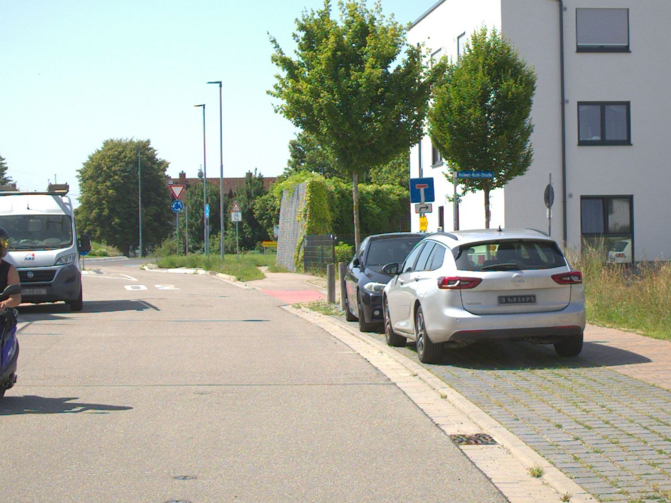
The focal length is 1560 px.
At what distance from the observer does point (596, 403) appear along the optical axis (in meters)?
13.4

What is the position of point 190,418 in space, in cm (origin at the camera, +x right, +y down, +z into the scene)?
(-120, 138, 1291)

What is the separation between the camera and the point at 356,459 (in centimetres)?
1062

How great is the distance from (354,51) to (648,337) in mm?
11431

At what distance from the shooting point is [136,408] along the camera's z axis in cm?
1365

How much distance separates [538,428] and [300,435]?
1849 mm

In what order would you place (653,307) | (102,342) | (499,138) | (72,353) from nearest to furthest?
(72,353) < (102,342) < (653,307) < (499,138)

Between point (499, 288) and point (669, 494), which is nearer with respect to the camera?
point (669, 494)

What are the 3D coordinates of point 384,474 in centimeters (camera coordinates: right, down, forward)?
(32, 143, 1005)

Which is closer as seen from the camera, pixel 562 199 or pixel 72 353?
pixel 72 353

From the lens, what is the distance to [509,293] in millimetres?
16643

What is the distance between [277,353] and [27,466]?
31.9 ft

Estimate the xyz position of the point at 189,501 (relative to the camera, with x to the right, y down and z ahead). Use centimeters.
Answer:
(-85, 143, 901)

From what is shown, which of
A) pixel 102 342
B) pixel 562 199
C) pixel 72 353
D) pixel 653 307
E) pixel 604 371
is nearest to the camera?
pixel 604 371

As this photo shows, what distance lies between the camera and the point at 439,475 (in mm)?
10054

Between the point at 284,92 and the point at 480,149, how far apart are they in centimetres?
854

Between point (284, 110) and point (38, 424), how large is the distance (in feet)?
59.9

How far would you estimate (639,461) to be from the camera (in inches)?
404

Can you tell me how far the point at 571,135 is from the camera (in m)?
47.2

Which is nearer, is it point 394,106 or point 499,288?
point 499,288

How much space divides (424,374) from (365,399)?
2.42 meters

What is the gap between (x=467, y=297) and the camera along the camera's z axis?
16.6 meters

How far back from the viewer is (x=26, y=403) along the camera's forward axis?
45.9ft
